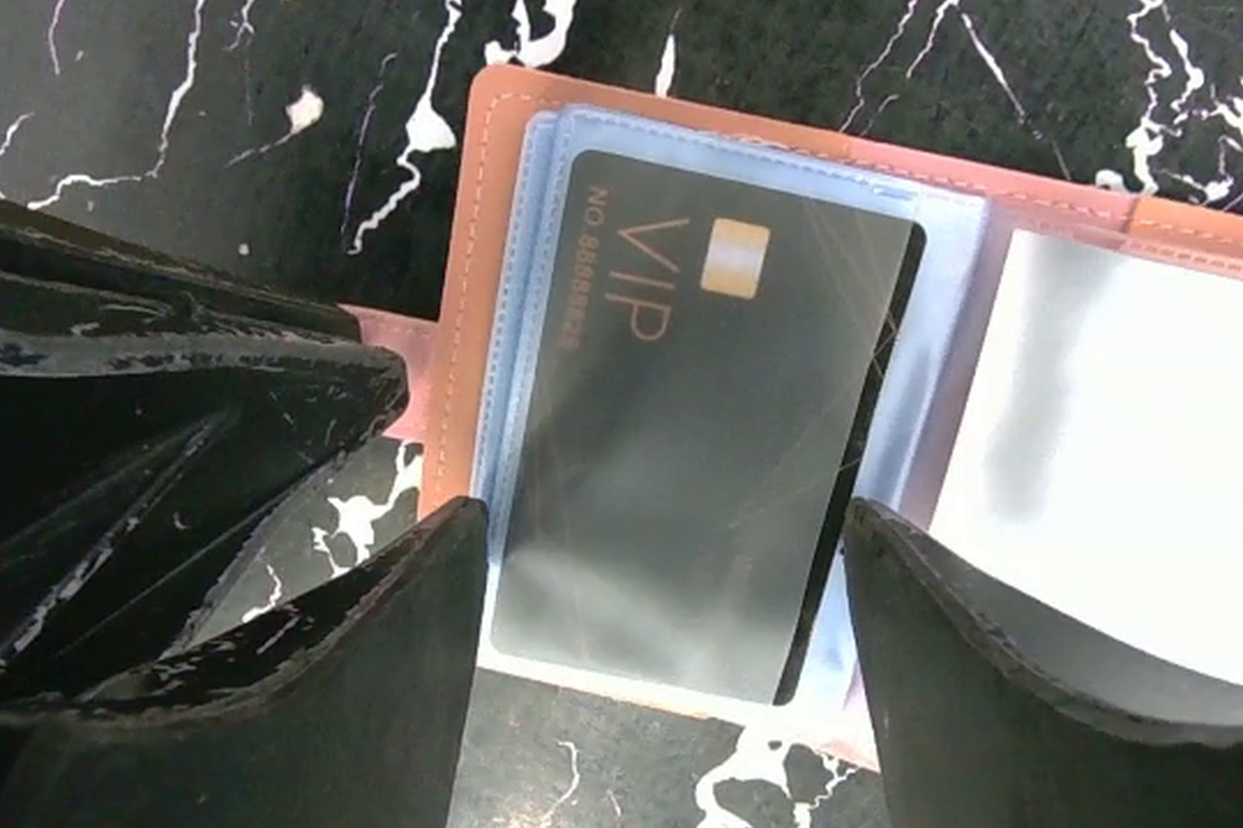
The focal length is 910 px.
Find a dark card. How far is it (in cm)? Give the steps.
Location: (720, 330)
Edges: (641, 678), (751, 185)
Apparent size = sqrt((751 - 641)**2 + (678 - 185)**2) = 505 px
True size ~ 8.4 cm
Depth = focal length * true size / apparent size = 910 * 8.4 / 505 = 15.1 cm
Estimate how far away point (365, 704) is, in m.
0.090
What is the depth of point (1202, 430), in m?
0.142
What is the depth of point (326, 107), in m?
0.146
